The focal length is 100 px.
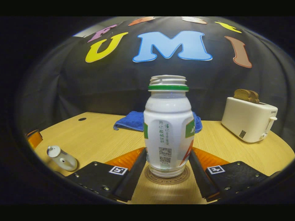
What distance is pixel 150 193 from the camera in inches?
4.38

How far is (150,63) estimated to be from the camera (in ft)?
1.455

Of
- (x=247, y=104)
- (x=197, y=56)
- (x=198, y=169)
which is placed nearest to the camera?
(x=198, y=169)

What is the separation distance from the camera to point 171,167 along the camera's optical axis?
105mm

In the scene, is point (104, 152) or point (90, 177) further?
point (104, 152)

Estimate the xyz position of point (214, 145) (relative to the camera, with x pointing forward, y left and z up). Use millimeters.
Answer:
(230, -191, -113)

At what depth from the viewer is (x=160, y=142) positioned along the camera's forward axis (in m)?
0.097

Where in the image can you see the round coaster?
(167, 179)

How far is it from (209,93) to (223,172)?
0.445 m

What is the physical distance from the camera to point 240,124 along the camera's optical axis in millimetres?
221

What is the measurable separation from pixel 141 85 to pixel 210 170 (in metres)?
0.492

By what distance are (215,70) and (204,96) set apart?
6.33 inches

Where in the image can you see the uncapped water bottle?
(168,129)

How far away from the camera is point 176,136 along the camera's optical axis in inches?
3.55

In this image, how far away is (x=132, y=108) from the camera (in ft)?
1.853

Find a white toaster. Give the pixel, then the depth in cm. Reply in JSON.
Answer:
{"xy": [249, 119], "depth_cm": 18.1}

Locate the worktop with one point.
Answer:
(107,138)

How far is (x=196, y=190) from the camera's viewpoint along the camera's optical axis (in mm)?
100

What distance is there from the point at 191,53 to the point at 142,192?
562 millimetres

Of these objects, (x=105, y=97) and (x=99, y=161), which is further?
(x=105, y=97)

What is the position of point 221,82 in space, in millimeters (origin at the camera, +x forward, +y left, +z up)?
(363, -337, 163)
